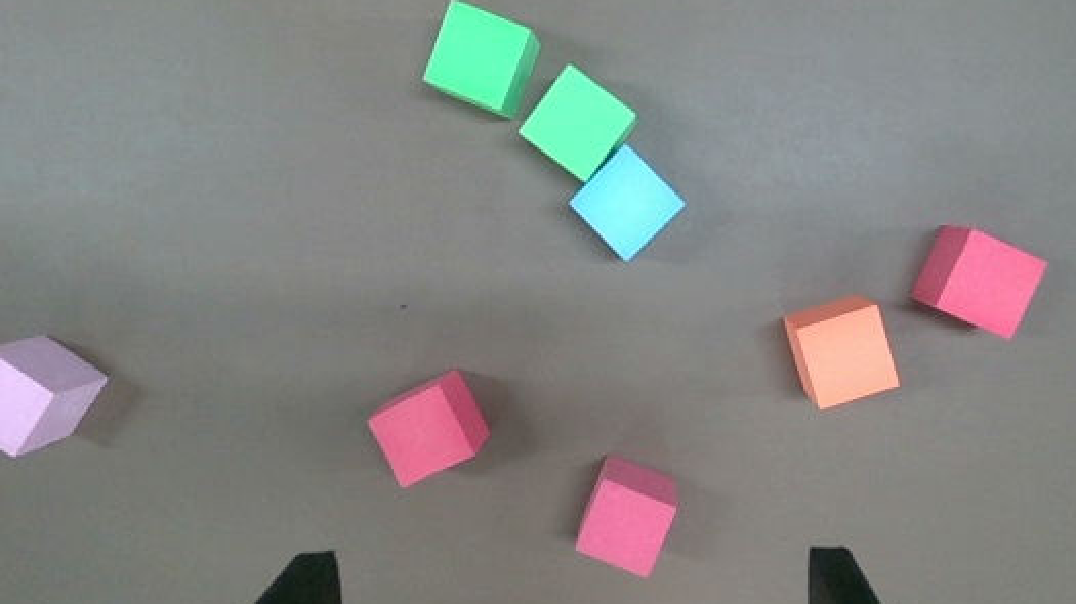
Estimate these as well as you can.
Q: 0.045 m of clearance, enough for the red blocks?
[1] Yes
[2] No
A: [2] No
